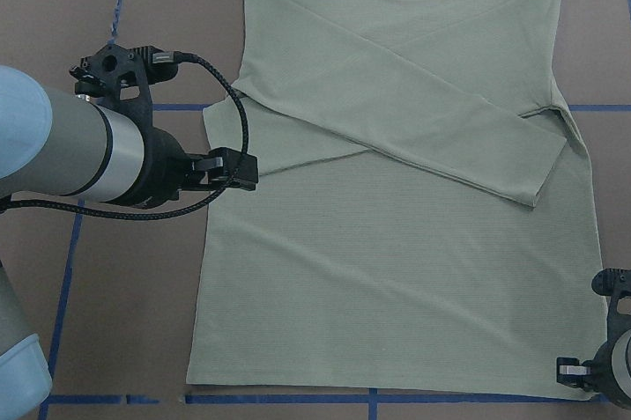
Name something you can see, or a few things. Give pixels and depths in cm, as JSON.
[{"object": "olive green long-sleeve shirt", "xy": [403, 169], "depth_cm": 86.5}]
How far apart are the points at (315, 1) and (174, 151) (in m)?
0.49
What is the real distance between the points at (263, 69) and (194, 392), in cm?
45.0
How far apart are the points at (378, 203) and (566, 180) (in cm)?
26.3
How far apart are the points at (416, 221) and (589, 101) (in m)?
0.32
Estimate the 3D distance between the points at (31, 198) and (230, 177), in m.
0.44
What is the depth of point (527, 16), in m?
0.94
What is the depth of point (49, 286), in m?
0.80
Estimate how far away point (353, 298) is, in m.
0.80
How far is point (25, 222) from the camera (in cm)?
83.1
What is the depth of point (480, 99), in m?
0.89
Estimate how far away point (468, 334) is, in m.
0.78
